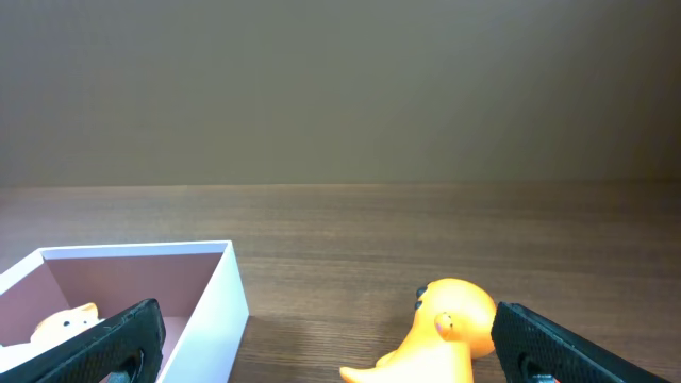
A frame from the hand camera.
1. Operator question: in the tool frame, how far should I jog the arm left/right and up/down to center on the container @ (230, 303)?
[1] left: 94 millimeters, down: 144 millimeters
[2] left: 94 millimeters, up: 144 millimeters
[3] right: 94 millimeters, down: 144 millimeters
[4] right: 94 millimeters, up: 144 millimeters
1
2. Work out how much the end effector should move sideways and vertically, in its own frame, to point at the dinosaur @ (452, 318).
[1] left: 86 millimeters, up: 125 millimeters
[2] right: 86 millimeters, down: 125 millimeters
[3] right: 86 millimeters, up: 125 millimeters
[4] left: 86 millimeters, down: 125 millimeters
2
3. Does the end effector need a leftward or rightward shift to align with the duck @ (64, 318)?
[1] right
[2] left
2
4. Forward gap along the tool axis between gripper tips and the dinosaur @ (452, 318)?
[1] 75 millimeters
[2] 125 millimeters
2
